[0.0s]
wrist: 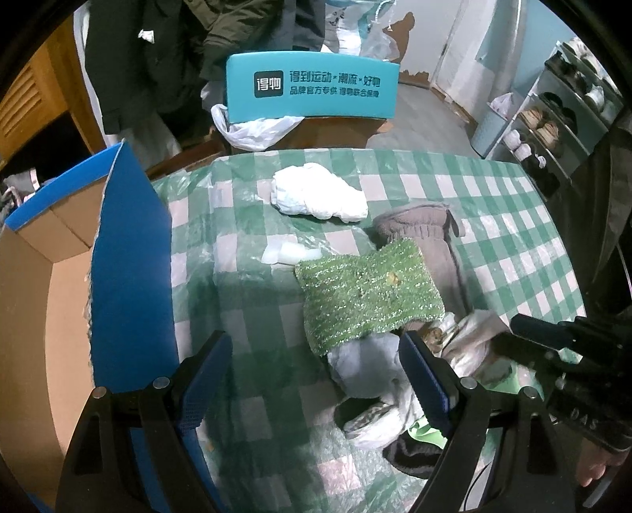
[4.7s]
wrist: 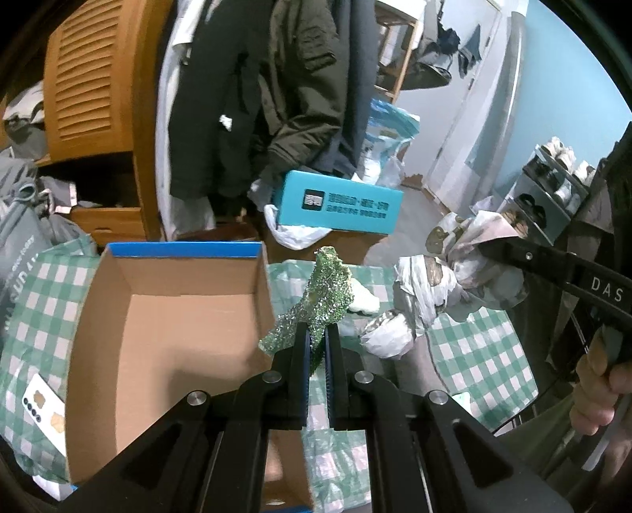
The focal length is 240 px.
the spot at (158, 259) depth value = 28.0 centimeters
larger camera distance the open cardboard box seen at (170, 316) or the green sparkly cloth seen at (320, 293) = The open cardboard box
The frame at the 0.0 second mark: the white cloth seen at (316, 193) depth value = 21.9 centimeters
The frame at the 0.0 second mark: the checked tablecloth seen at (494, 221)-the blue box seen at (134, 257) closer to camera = The blue box
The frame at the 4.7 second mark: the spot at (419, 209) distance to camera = 166.7 centimeters
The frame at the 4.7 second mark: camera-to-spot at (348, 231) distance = 67.5 centimeters
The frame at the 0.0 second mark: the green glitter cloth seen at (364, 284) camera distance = 18.3 centimeters
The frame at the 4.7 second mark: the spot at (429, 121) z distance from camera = 148.3 centimeters
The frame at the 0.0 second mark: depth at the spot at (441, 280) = 19.2 centimeters
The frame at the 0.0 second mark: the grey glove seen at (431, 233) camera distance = 20.3 centimeters
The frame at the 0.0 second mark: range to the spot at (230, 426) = 14.2 centimeters
